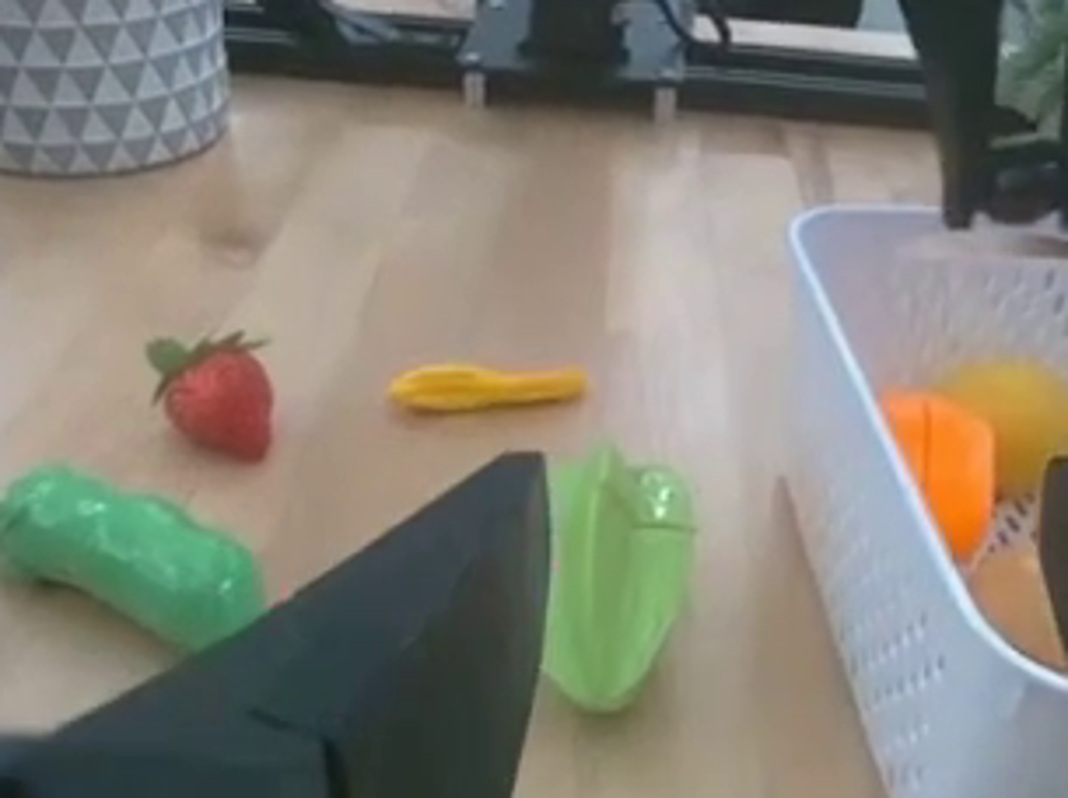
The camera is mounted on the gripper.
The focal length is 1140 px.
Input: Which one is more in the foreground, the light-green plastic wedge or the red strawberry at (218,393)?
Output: The light-green plastic wedge
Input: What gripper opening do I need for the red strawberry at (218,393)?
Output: 1.3 inches
